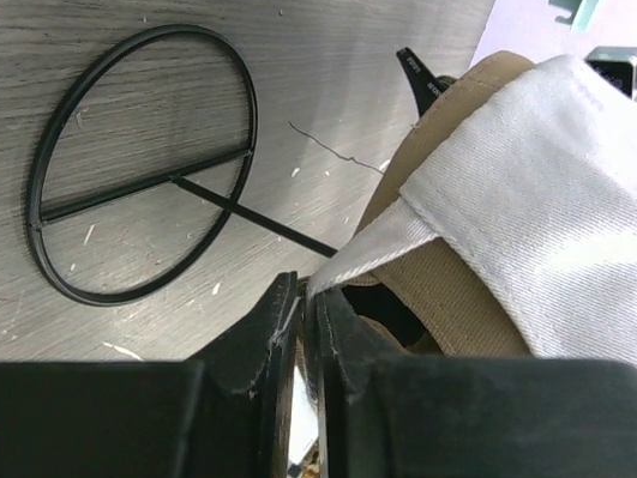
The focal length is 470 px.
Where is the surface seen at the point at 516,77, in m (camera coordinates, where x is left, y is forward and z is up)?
(-0.064, 0.151, 0.052)

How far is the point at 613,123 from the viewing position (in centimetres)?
14.5

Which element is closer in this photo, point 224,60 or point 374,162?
point 224,60

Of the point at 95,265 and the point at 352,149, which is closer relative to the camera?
the point at 95,265

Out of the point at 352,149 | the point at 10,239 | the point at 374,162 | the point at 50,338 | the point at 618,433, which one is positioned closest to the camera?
the point at 618,433

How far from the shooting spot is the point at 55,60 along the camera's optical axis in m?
0.157

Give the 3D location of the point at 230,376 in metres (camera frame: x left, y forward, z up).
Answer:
(0.013, 0.068, -0.020)

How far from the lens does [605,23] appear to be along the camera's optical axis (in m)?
0.690

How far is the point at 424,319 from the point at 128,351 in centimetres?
20.3

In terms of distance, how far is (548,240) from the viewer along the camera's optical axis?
0.130m

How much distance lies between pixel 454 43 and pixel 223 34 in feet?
1.506

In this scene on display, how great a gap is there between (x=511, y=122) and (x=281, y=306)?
0.090 metres

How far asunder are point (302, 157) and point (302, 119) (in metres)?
0.036

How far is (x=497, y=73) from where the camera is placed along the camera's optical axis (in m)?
0.151

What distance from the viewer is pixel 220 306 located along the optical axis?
353 millimetres

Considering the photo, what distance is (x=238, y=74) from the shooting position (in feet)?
0.809

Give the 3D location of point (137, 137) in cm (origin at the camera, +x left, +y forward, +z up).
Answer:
(8.0, 20.5, 4.5)

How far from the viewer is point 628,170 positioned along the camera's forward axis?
13.9 cm

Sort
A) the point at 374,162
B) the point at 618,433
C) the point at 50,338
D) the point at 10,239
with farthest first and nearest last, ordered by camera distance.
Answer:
1. the point at 374,162
2. the point at 50,338
3. the point at 10,239
4. the point at 618,433

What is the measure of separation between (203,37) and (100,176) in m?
0.079

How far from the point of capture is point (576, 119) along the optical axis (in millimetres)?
144

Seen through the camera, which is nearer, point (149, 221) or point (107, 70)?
point (107, 70)

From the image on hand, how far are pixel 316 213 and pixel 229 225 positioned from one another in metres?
0.142
